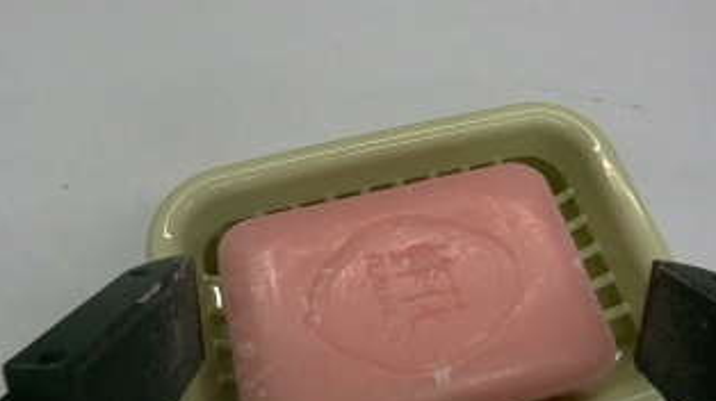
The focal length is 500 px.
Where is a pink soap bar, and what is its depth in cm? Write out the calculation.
Position in the image: (418, 322)
Opposite edges: (233, 355), (577, 259)
Size in pixels = √((577 - 233)² + (355 - 259)²) = 357 px
True size ≈ 7.4 cm
Depth = focal length × true size / size in pixels = 500 × 7.4 / 357 = 10.4 cm
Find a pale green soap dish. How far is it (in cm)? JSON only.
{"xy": [539, 135], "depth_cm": 13.5}
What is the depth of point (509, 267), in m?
0.102
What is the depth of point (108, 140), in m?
0.164
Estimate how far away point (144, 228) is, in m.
0.153
